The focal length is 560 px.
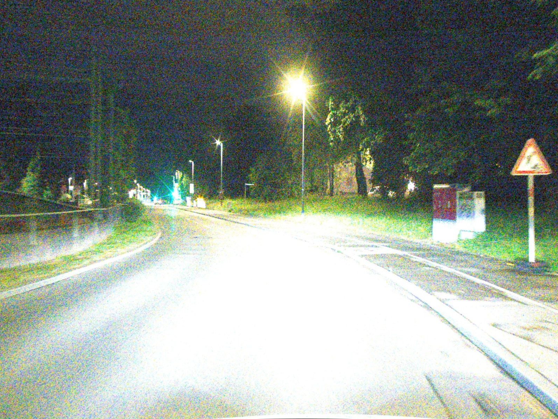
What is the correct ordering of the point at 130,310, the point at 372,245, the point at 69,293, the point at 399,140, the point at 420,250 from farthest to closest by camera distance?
the point at 399,140 > the point at 372,245 > the point at 420,250 > the point at 69,293 > the point at 130,310

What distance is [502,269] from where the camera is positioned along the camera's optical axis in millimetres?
11872

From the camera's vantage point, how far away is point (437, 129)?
59.0ft

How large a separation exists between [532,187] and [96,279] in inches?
976

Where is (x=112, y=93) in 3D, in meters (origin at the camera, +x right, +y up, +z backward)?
(-6.92, 4.59, -23.73)

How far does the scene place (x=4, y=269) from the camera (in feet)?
32.4

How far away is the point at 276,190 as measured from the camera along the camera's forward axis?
65553mm

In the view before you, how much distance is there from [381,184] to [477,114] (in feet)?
65.2

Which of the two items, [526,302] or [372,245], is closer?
[526,302]

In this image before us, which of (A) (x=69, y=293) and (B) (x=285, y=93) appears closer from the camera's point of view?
(A) (x=69, y=293)

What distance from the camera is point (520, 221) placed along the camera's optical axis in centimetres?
1613

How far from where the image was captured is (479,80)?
1638 cm

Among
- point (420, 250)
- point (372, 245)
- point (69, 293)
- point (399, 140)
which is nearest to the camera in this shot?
point (69, 293)

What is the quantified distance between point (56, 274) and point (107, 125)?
47.4 feet

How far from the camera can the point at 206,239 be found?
19969mm

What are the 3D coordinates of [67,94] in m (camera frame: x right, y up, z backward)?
(-8.70, 4.50, -23.53)

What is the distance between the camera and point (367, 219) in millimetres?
27255

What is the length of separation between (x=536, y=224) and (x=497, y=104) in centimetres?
384

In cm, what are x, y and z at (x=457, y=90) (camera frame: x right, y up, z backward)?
(527, 333, -1640)

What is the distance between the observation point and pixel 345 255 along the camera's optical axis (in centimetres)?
1565

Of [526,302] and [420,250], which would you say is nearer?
[526,302]

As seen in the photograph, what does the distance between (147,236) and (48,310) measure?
37.3 ft

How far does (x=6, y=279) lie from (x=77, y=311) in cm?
229
